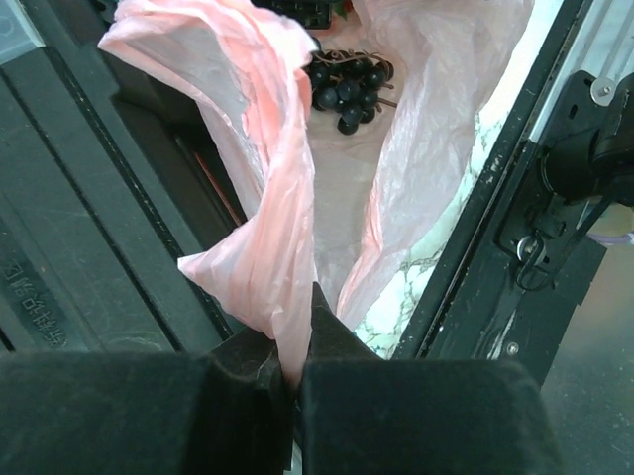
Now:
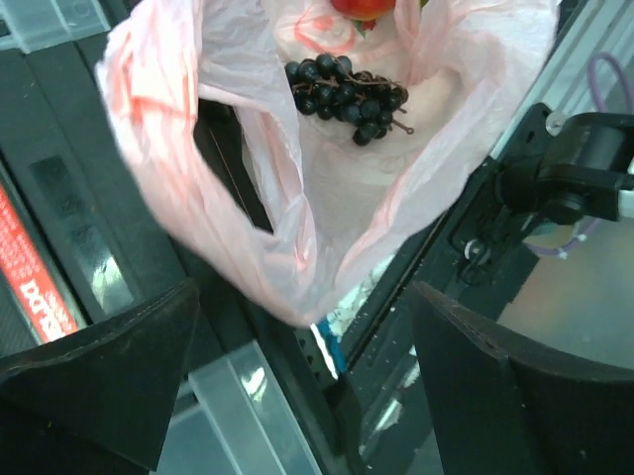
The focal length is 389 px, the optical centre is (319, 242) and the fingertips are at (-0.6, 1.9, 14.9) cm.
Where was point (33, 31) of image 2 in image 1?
out of view
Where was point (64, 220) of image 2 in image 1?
[8, 287]
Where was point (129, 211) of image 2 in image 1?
[86, 266]
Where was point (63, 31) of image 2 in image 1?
out of view
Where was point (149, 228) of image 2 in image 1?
[113, 284]
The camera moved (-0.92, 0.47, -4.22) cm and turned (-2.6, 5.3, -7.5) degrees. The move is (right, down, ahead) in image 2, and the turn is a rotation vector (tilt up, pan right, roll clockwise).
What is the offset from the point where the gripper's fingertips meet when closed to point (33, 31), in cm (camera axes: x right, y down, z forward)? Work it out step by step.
Match in image 1: out of view, so can't triangulate
Depth ≈ 15.3 cm
Right of the camera ≈ -11.4 cm
Down from the camera ≈ -8.4 cm
Offset = (right, down, depth) − fingertips = (-11.4, -8.4, 15.3) − (-0.6, 1.9, 14.9) = (-10.8, -10.3, 0.4) cm
Would the fingertips close on that exact spot? no
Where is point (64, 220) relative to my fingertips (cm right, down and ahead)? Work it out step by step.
Match in image 1: (8, 287)
Lens distortion: small
With the camera's turn undone = (8, 287) rotated by (2.6, -5.3, 7.5) degrees = (-58, 226)
Disparity in x = -58 − 64 = -122 px
Pixels from centre = -58 − 319 = -377 px
Depth = (focal length × move right − pixels from centre × move ahead) ÷ disparity = (389 × (-0.92) − (-377) × (-4.22)) ÷ (-122) = (-357.88 − 1590.94) ÷ (-122) = -1948.82 ÷ (-122) = 16.0 cm
Right of the camera = (x − centre x) × depth ÷ focal length = (64 − 319) × 16.0 ÷ 389 = -10.5 cm
Down from the camera = (y − centre y) × depth ÷ focal length = (220 − 242) × 16.0 ÷ 389 = -0.9 cm
Offset = (right, down, depth) − fingertips = (-10.5, -0.9, 16.0) − (-0.6, 1.9, 14.9) = (-9.9, -2.8, 1.1) cm
Would the fingertips close on that exact spot? no
